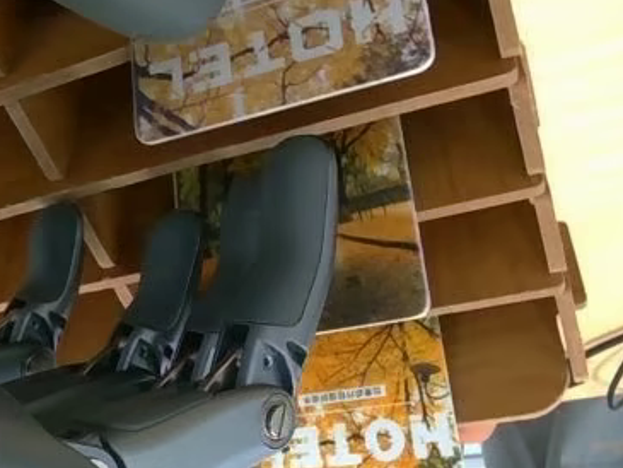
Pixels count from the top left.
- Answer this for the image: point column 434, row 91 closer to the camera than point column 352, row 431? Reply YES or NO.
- YES.
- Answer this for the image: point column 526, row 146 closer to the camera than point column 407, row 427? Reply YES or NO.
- YES.
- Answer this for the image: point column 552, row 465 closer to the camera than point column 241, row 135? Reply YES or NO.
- NO.
